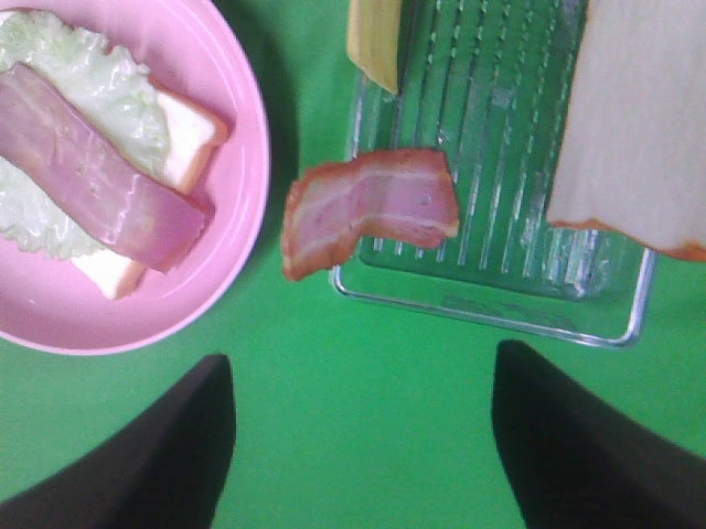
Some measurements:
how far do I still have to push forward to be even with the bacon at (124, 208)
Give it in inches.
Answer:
6.3 in.
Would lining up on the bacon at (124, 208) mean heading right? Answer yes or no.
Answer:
No.
